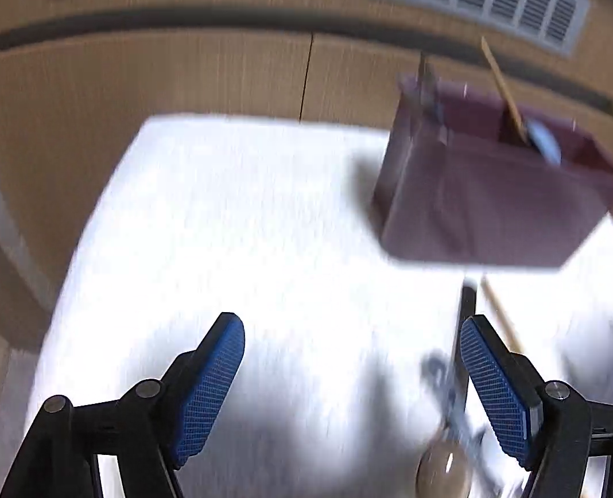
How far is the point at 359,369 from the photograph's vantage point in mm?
187

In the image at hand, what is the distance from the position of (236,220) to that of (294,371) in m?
0.117

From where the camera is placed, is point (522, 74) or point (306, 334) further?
point (522, 74)

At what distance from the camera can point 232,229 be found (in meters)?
0.244

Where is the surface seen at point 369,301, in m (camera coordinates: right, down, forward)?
(0.039, 0.033, 0.218)

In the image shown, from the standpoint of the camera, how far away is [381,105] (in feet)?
1.136

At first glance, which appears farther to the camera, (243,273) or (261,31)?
(261,31)

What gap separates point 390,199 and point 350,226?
3.6cm

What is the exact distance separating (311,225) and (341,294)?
2.42 inches

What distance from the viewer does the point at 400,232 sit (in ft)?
0.731

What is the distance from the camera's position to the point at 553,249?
0.752ft

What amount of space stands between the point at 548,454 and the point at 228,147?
0.316 m

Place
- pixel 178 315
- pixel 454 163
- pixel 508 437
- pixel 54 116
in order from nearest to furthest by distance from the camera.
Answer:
pixel 508 437 → pixel 454 163 → pixel 178 315 → pixel 54 116

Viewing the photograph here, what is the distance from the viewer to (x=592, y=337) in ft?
0.679

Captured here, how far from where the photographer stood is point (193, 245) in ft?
0.756

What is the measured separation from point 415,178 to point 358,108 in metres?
0.192

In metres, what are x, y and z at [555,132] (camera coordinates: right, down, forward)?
(0.204, -0.094, 0.226)

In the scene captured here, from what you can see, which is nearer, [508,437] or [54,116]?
[508,437]

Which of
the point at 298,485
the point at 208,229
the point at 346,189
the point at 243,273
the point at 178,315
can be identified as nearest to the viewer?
the point at 298,485

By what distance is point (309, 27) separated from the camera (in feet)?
0.961

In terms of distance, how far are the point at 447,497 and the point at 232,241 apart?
0.202m

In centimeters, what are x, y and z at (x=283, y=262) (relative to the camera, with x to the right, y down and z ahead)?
(-1.5, 0.9, 23.0)

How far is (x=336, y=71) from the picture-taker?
31.9 cm
